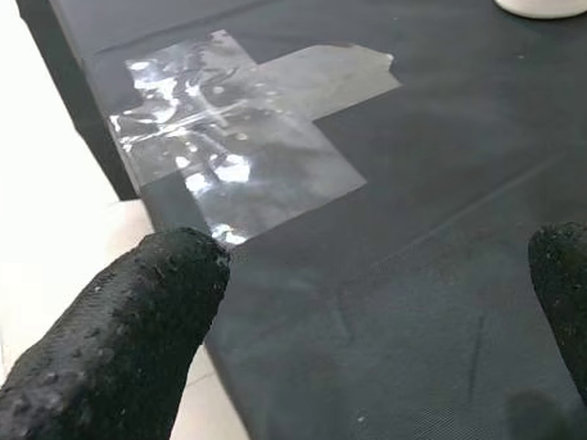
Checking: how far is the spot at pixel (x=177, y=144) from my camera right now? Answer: Measured from the camera, the spot at pixel (x=177, y=144) is 0.238 metres away.
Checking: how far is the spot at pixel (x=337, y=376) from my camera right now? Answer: Measured from the camera, the spot at pixel (x=337, y=376) is 0.150 metres away.
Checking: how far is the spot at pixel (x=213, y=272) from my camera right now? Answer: Measured from the camera, the spot at pixel (x=213, y=272) is 0.100 metres away.
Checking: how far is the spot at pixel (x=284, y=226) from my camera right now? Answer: Measured from the camera, the spot at pixel (x=284, y=226) is 0.194 metres away.
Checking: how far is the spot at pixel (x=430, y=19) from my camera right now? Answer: Measured from the camera, the spot at pixel (x=430, y=19) is 0.282 metres away.
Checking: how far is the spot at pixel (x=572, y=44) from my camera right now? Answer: Measured from the camera, the spot at pixel (x=572, y=44) is 0.244 metres away.
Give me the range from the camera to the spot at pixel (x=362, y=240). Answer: The range from the camera to the spot at pixel (x=362, y=240) is 0.183 metres.
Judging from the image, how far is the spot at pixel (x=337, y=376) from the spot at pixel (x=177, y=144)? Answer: A straight line from the spot at pixel (x=337, y=376) to the spot at pixel (x=177, y=144) would be 0.134 metres long.
